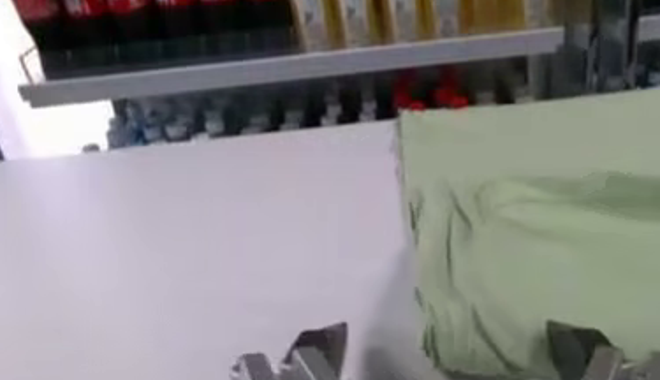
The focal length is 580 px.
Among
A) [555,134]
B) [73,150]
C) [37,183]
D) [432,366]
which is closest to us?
[432,366]

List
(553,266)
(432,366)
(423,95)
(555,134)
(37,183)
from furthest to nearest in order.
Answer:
(423,95), (37,183), (555,134), (553,266), (432,366)

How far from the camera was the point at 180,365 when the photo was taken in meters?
0.254

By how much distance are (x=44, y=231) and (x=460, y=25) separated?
73.8 centimetres

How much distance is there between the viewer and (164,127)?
3.888 feet

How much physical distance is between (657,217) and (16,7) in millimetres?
996

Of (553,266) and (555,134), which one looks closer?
(553,266)

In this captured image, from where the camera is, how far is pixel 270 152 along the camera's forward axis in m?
0.439

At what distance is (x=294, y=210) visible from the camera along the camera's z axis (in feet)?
1.170

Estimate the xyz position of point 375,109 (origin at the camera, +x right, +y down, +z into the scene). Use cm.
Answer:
(9.1, -15.3, 110.6)

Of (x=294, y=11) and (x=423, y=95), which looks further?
(x=423, y=95)

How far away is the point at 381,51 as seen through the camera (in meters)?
0.935

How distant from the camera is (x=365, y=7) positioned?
3.042ft

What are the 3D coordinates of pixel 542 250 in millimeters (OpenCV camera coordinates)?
(107, 31, 279)

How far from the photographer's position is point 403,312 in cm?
26.0

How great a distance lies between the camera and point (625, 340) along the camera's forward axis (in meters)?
0.217

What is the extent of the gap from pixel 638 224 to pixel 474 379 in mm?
126

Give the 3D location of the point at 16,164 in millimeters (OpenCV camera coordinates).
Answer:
(-242, -20, 492)

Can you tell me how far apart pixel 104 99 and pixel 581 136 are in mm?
842

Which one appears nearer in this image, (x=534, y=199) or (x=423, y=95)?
(x=534, y=199)

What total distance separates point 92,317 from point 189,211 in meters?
0.098

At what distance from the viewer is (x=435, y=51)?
36.55 inches

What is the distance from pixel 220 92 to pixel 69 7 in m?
0.327
